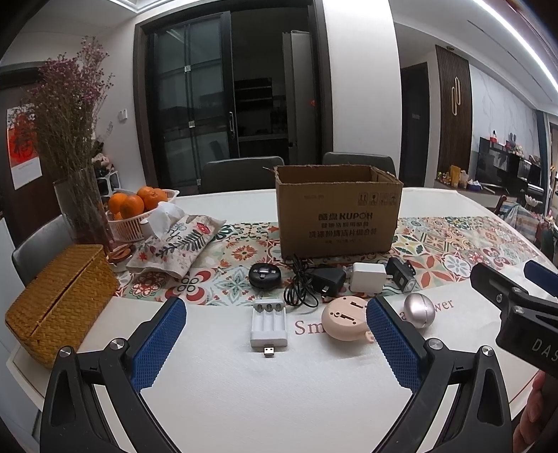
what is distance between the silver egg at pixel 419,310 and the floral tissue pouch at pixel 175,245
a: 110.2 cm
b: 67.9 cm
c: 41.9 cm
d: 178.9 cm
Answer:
c: 41.9 cm
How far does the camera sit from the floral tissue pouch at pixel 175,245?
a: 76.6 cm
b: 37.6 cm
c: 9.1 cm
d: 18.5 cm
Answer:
b: 37.6 cm
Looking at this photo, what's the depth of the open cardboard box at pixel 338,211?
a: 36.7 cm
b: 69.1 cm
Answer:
a: 36.7 cm
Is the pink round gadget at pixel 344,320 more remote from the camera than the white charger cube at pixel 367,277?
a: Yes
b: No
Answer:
b: No
